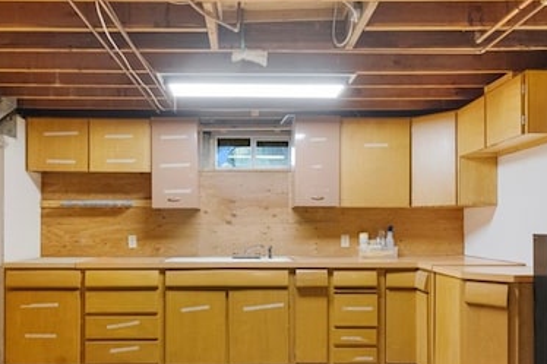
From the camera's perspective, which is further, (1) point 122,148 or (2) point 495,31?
(1) point 122,148

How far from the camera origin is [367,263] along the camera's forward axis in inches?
150

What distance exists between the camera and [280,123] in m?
4.50

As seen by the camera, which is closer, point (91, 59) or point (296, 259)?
point (91, 59)

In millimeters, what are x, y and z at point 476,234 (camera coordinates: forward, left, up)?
(4275, -1743, -461)

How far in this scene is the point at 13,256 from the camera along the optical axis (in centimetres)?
377

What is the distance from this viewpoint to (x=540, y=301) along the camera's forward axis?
2833 mm

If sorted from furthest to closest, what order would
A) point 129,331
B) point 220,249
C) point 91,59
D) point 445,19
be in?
point 220,249
point 129,331
point 91,59
point 445,19

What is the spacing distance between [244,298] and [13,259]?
188 cm

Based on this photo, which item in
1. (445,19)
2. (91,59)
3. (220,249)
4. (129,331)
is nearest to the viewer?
(445,19)

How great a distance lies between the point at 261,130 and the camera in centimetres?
455

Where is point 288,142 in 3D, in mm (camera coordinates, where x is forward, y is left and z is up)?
(4598, -137, 367)

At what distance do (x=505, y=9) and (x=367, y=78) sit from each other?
999mm

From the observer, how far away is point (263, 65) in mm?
2839

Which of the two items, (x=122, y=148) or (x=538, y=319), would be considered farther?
(x=122, y=148)

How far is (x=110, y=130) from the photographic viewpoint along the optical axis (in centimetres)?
407

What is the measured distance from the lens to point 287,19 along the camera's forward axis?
2655 millimetres

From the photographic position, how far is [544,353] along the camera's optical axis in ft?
9.07

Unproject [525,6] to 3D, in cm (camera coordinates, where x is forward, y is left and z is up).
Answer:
(228, -113, 78)

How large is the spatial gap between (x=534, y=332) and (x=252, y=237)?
2.34m

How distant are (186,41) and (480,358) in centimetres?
255

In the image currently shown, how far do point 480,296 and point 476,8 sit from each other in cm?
164

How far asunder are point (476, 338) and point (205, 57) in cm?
238
